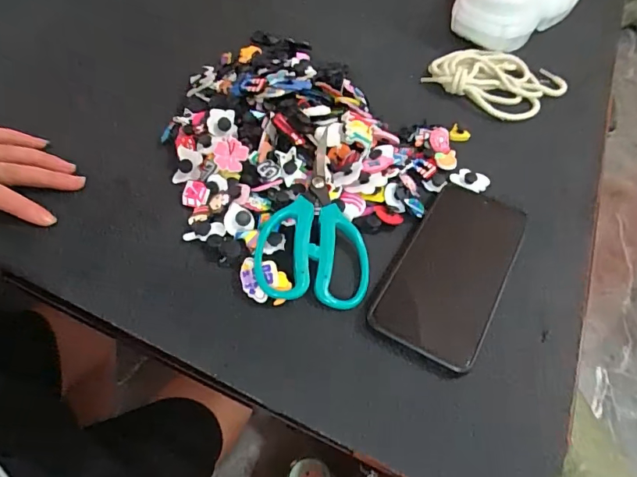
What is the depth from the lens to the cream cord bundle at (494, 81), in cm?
50.0
